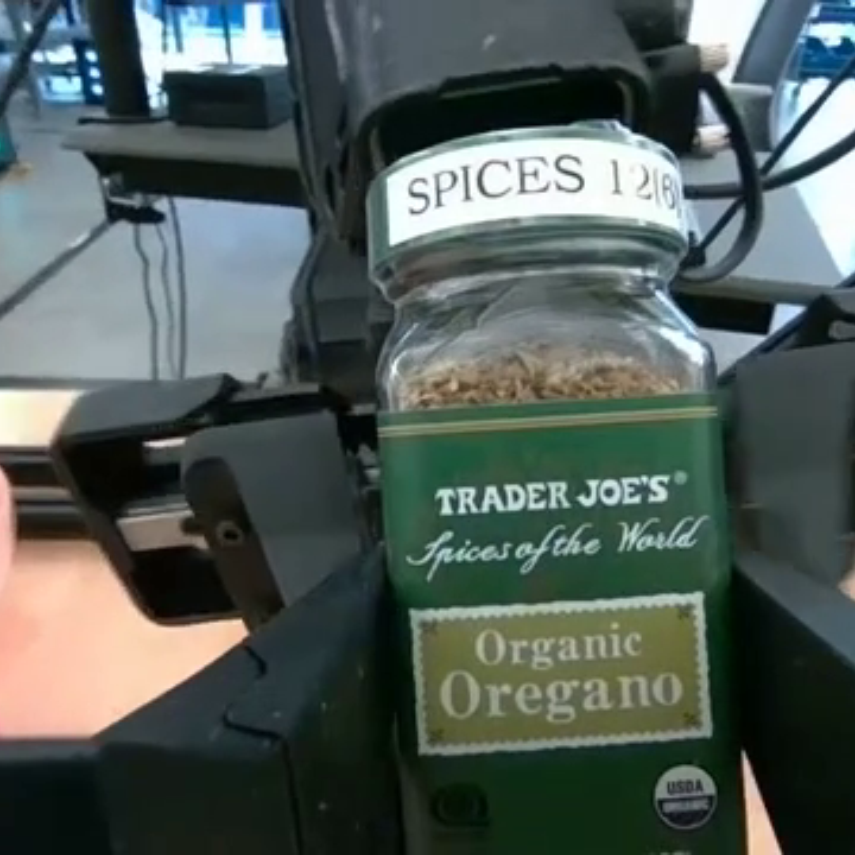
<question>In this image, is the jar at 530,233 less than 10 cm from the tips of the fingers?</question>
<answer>yes</answer>
